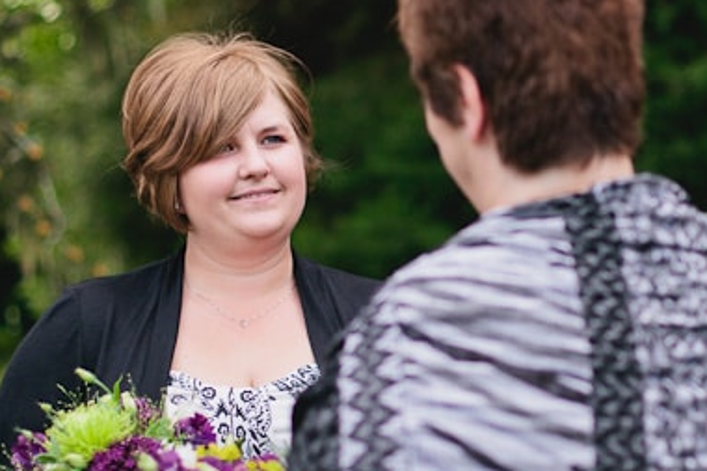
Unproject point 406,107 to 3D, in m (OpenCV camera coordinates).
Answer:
(0.24, -0.57, 6.24)

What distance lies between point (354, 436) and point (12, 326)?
24.2 ft

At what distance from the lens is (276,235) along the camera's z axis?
2.54 meters

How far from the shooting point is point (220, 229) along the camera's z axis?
252cm

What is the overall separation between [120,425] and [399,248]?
4069 mm

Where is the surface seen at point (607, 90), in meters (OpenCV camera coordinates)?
(0.27, -0.16, 1.49)

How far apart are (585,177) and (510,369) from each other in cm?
25

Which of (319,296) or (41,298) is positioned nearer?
(319,296)

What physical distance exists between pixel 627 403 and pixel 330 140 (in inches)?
195

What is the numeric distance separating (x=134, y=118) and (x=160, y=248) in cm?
421

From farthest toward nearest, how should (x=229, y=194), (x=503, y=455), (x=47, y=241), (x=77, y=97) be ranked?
(x=77, y=97) → (x=47, y=241) → (x=229, y=194) → (x=503, y=455)

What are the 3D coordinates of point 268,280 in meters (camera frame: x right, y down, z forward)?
(-0.15, 0.08, 2.61)

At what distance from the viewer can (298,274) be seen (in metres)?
2.69

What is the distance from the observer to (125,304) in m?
2.54

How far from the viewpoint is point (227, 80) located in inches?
99.0

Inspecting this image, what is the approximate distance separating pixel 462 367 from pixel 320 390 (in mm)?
162

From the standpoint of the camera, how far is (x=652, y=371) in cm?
141

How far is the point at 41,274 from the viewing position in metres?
6.29

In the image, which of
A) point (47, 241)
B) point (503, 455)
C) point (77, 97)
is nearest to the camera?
point (503, 455)

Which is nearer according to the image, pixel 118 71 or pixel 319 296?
pixel 319 296

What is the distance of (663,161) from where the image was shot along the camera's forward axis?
5783 mm

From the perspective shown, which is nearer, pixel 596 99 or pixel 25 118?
pixel 596 99

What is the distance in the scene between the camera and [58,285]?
19.2 ft
